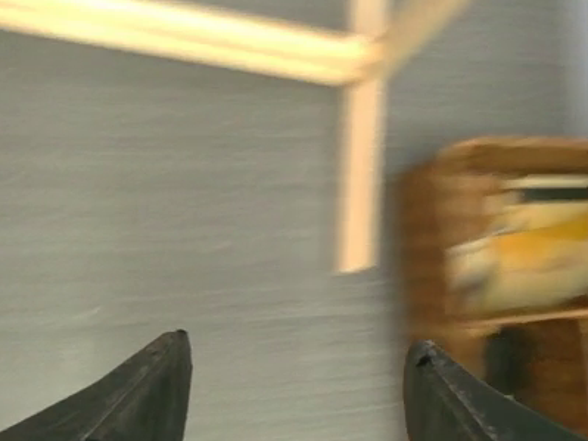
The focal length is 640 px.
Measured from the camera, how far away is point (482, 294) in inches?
17.52

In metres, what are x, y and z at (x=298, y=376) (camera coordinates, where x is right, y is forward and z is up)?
(0.003, 0.407, -0.102)

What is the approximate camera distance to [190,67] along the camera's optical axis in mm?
424

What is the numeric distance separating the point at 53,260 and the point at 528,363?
1.058 ft

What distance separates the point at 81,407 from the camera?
3.86 inches

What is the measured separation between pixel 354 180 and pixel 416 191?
2.17 inches

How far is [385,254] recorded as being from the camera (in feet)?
1.44

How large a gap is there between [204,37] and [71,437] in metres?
0.35

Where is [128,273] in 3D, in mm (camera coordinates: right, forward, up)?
(-100, 390, -33)

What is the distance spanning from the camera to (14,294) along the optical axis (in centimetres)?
37.0

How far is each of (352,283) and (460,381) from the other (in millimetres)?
321

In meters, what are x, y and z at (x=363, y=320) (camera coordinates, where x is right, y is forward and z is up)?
(0.047, 0.426, -0.068)

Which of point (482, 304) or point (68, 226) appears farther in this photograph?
point (482, 304)

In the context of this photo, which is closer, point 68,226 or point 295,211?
point 68,226

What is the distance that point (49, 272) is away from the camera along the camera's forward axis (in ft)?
1.24

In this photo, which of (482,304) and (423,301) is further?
(482,304)

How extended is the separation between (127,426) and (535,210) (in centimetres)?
42.5

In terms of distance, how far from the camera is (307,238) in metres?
0.42

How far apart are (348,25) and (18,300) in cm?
28.3

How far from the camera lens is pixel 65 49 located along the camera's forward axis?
0.40 meters

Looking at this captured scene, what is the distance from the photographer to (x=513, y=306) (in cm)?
44.8
